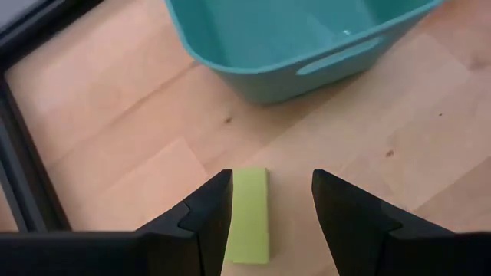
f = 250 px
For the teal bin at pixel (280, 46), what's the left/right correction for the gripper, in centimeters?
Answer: Right by 1.5 centimeters
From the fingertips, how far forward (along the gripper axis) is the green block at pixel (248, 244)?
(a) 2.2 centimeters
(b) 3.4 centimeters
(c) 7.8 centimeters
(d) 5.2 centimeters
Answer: (b)
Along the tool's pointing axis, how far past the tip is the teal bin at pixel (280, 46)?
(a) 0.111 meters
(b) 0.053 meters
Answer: (a)
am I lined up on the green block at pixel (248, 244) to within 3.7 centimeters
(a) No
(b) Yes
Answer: (a)
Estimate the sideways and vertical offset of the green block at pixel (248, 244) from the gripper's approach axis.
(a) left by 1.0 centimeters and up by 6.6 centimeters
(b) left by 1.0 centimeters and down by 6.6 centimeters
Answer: (b)
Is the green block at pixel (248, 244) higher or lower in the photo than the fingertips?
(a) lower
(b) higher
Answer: (a)
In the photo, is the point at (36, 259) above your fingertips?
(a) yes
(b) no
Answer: (b)
